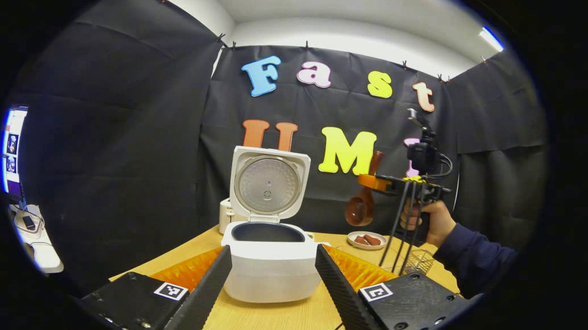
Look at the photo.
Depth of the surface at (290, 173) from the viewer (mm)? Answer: about 520 millimetres
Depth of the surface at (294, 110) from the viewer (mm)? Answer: about 1008 millimetres
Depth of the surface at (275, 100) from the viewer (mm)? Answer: about 1014 millimetres
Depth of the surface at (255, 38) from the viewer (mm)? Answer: about 1049 millimetres
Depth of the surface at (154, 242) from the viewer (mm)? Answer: about 635 millimetres
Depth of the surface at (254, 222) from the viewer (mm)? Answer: about 495 millimetres
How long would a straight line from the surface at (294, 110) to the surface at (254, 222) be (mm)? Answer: about 763 millimetres
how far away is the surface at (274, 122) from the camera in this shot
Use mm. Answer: about 1008 millimetres
